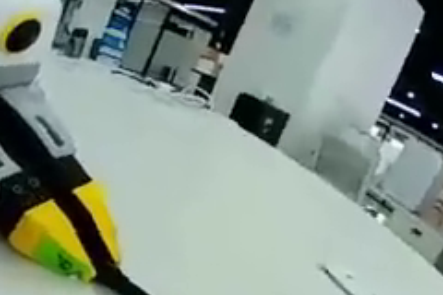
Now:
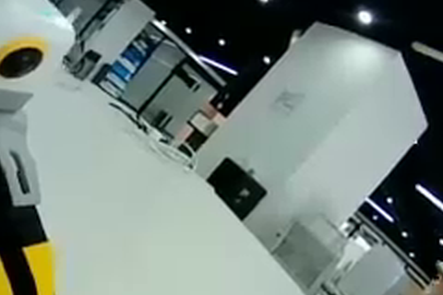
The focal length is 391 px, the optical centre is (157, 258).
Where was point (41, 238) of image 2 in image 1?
[86, 179]
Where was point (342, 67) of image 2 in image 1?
out of view
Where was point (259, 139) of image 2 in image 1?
[266, 66]
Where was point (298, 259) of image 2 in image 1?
[339, 171]
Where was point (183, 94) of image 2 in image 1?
[180, 45]
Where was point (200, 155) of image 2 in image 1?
[215, 96]
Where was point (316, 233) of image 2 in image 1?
[348, 142]
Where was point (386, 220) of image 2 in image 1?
[413, 115]
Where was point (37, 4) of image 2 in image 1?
out of view
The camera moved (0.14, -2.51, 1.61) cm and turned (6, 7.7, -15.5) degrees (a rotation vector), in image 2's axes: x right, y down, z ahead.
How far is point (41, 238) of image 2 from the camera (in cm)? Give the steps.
In image 1: (86, 179)
Lens distortion: small
Corrected for the turn = (86, 179) rotated by (-6, -7.7, 15.5) degrees = (51, 195)
Disparity in y = 195 - 238 = -43 px
Pixels from centre = 195 - 258 = -63 px
Depth = (focal length · move down - pixels from centre · move ahead) / disparity = (391 · (-2.51) - (-63) · 1.61) / (-43) = (-981.41 - (-101.43)) / (-43) = -879.98 / (-43) = 20.5 cm
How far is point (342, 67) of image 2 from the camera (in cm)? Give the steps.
In image 1: out of view, so can't triangulate
Depth ≈ 256.0 cm
